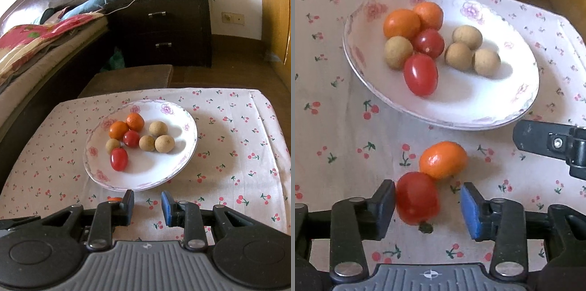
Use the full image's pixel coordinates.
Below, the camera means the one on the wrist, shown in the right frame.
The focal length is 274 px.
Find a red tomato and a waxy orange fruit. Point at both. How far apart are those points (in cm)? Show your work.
Red tomato: at (417, 198), depth ≈ 16.1 cm
Waxy orange fruit: at (443, 159), depth ≈ 18.2 cm
Gap across the image ≈ 2.7 cm
Depth gap = 18.2 - 16.1 = 2.1 cm
Straight-line distance = √(gap across the image² + depth gap²) = √(2.7² + 2.1²) = 3.4 cm
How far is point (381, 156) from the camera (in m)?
0.20
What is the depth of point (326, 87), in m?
0.21
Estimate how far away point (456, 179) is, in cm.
20.7
